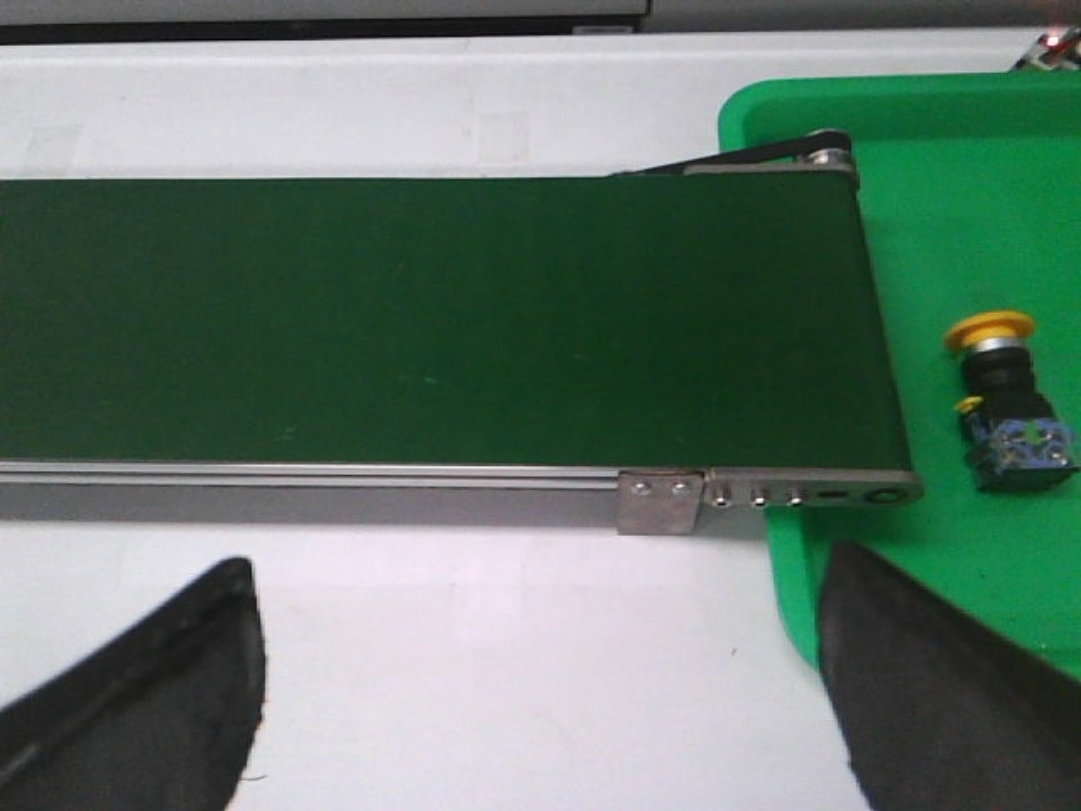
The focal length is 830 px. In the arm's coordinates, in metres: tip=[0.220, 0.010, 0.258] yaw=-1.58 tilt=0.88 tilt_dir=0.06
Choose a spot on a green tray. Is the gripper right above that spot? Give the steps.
Green tray: pixel (970, 159)
Where the gripper would land: (606, 778)
Gap right in the picture ~ 0.215 m
Gap up in the picture ~ 0.306 m
Picture right, in the arm's axes = (cos(yaw), sin(yaw)) = (cos(-1.58), sin(-1.58)) = (-0.009, -1.000)
Picture up, in the arm's axes = (-sin(yaw), cos(yaw)) = (1.000, -0.009)
Move = gap right * picture right + gap up * picture up = 0.215 * (-0.009, -1.000) + 0.306 * (1.000, -0.009) = (0.304, -0.218) m
New position = tip + move = (0.220, 0.010) + (0.304, -0.218) = (0.524, -0.208) m
Length of the move = sqrt(0.304**2 + (-0.218)**2) = 0.374 m
Lined up (within 0.02 m)? 0.374 >= 0.02, so no
